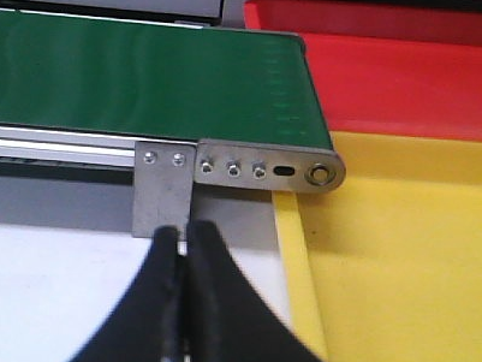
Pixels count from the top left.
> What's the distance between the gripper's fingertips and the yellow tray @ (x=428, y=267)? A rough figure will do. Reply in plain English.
Around 273 mm, I'd say.
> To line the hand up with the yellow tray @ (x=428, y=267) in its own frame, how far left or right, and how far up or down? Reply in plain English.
Shift 138 mm to the right and 135 mm down.
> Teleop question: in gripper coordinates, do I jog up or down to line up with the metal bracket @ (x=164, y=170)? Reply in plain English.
Move the gripper down.
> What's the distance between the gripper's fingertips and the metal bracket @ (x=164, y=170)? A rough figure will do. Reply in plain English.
Around 209 mm, I'd say.
